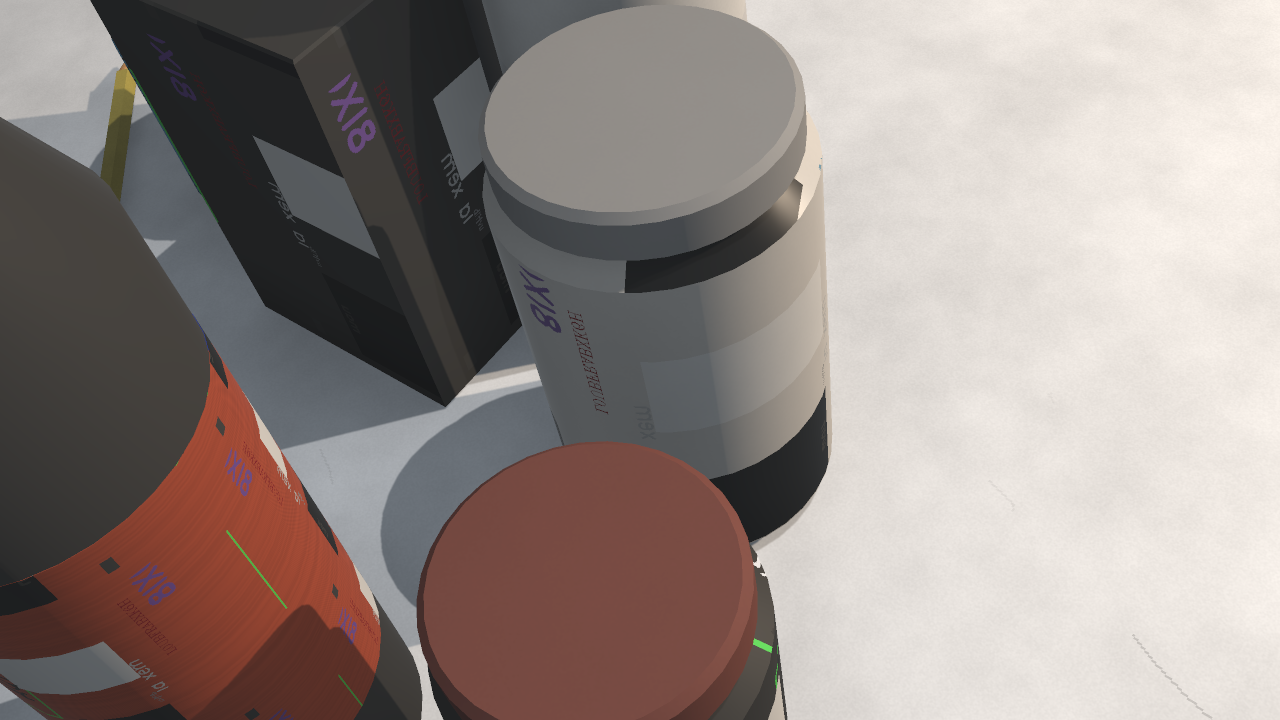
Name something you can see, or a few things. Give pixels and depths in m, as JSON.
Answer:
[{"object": "jar", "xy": [670, 245], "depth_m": 0.270}]

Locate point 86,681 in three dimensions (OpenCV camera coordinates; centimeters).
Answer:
(-11.0, 6.4, 24.7)

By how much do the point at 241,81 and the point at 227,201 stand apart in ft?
0.268

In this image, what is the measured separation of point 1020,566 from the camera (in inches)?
14.03

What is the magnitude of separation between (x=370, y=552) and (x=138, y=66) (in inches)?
6.44

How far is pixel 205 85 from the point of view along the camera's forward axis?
35.2cm

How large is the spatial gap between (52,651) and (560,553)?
9.8 centimetres

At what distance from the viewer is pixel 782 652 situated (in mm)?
350

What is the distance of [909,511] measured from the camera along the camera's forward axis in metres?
0.373

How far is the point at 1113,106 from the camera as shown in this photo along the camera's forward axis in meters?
0.468

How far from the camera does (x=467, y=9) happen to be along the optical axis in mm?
414

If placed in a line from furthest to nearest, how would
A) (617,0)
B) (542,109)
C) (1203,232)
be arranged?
(1203,232) > (617,0) > (542,109)

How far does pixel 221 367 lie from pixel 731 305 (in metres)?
0.112

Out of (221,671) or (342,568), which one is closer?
(221,671)

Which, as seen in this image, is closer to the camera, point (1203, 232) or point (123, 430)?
point (123, 430)

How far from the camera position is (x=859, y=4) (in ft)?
1.733

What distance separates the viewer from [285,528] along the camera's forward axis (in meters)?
0.270

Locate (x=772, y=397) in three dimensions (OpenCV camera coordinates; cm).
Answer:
(3.4, 1.0, 32.0)
